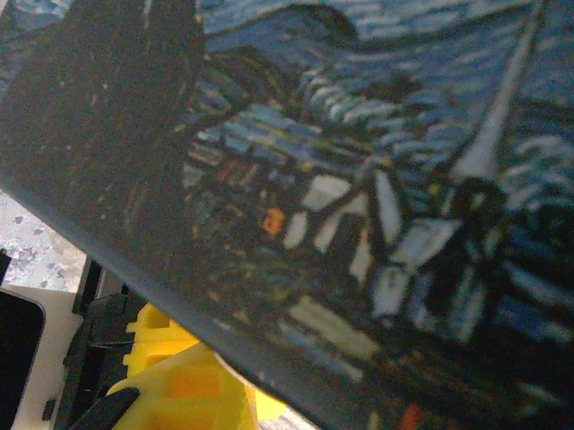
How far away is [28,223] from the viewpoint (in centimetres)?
54.7

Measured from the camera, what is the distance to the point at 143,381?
6.6cm

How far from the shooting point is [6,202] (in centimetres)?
52.1

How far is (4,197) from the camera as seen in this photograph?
51.8 centimetres

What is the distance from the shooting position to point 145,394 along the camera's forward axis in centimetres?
6.2

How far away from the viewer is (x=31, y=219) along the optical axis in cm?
54.9

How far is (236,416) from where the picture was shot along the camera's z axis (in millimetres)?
60

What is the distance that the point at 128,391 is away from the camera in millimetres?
63
